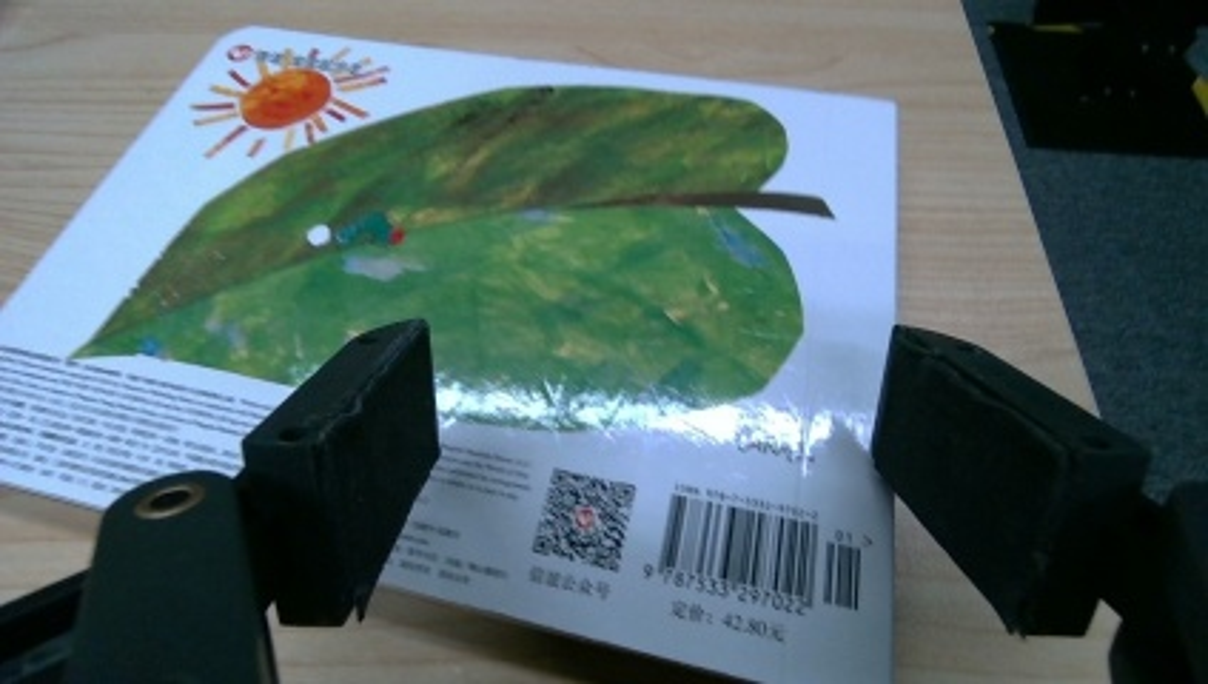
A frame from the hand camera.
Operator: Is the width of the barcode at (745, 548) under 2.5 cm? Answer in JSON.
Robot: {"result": true}
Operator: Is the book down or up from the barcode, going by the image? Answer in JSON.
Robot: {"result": "up"}
